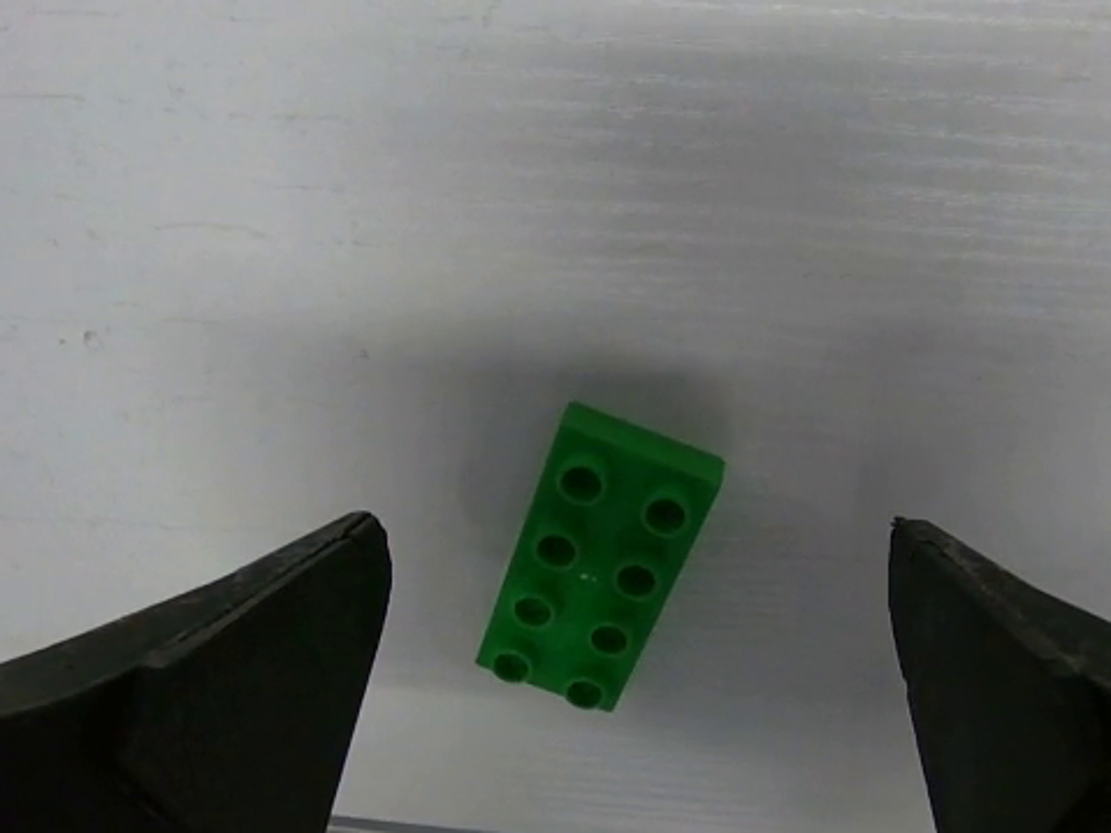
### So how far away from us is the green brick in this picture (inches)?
Its depth is about 7 inches.

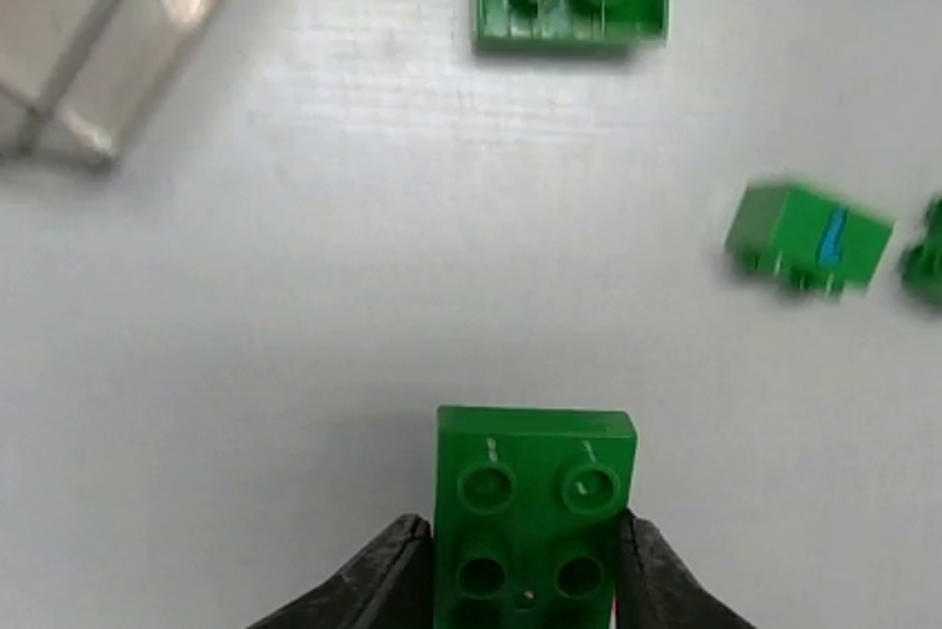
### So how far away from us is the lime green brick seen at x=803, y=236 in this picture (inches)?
Its depth is about 9 inches.

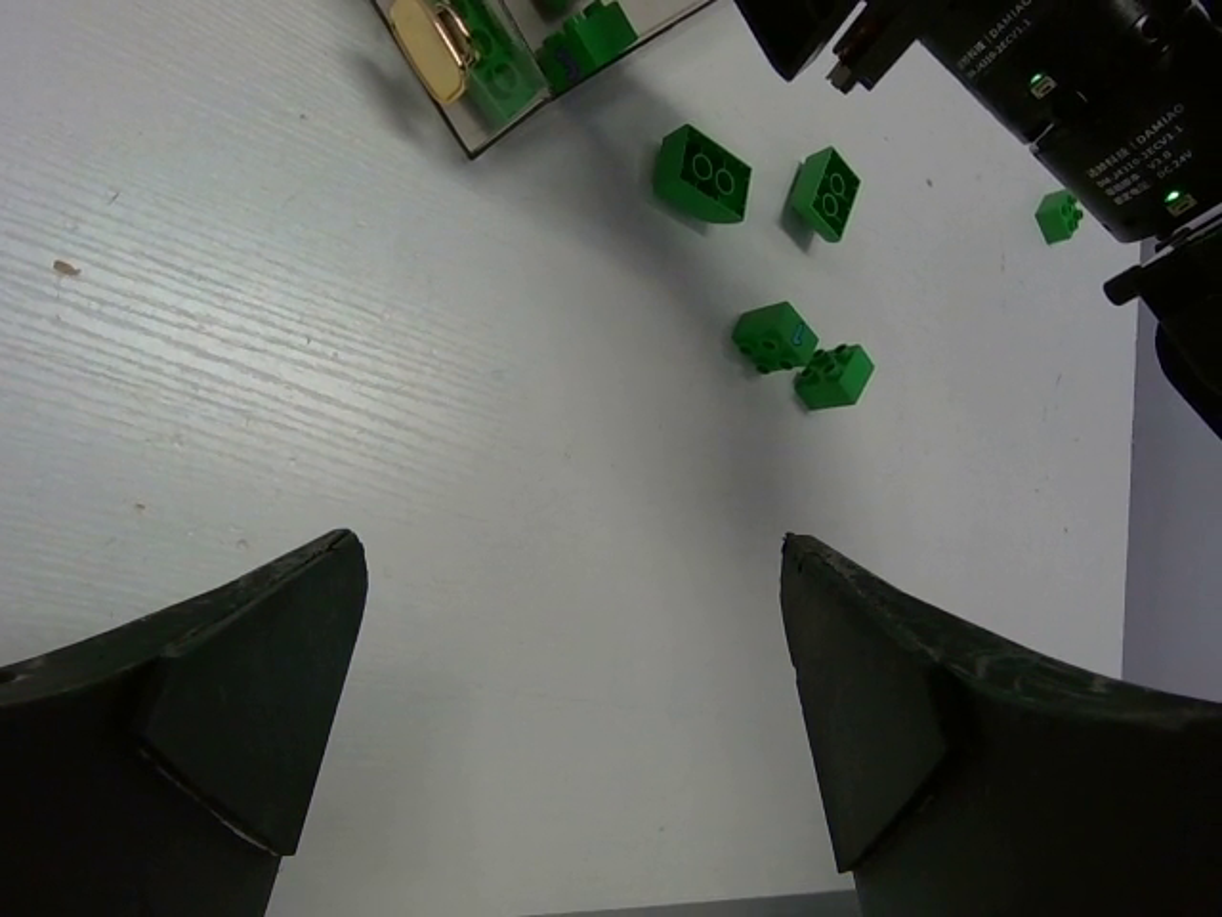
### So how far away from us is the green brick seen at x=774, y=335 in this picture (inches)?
Its depth is about 15 inches.

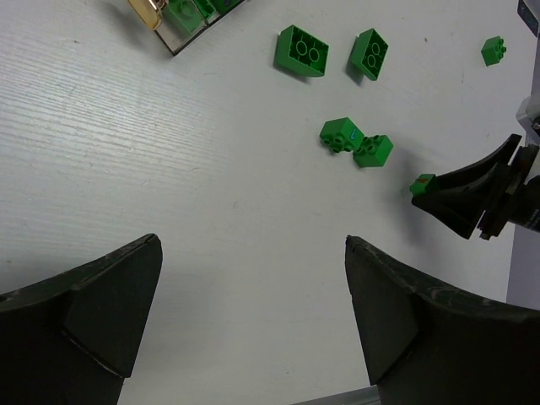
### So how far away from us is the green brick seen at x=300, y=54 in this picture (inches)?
Its depth is about 12 inches.

